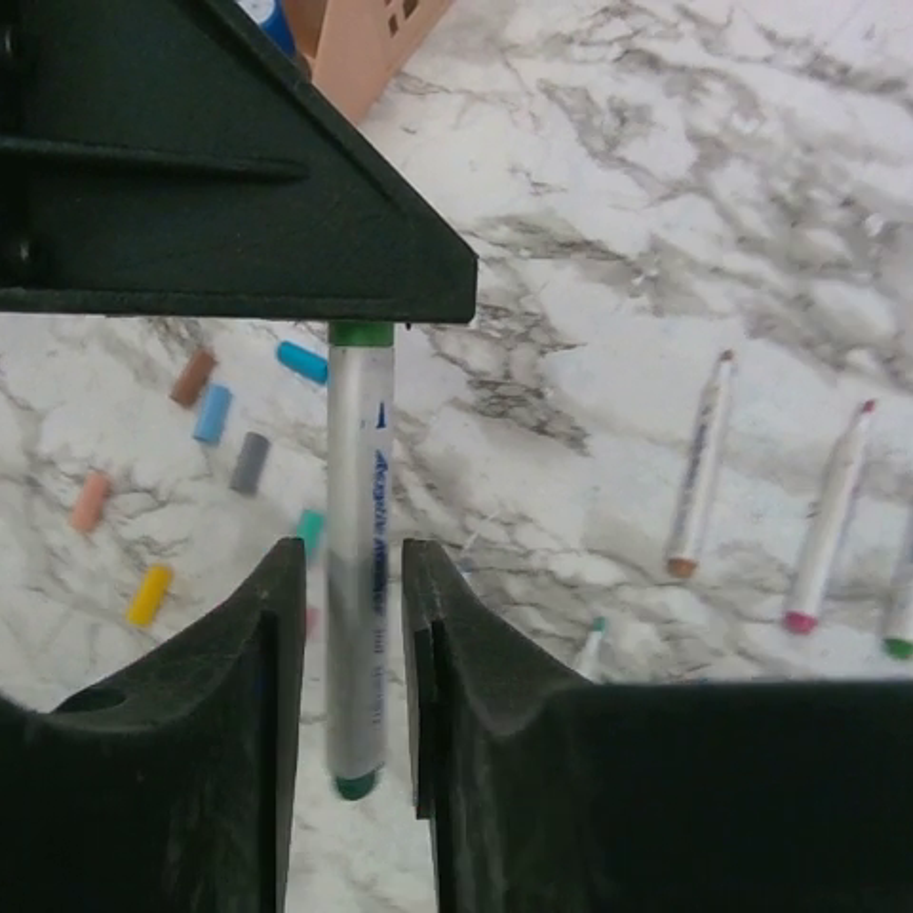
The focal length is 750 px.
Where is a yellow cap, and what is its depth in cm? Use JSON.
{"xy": [156, 579], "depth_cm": 37.9}
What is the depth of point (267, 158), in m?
0.120
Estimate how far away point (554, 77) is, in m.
0.423
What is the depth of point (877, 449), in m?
0.342
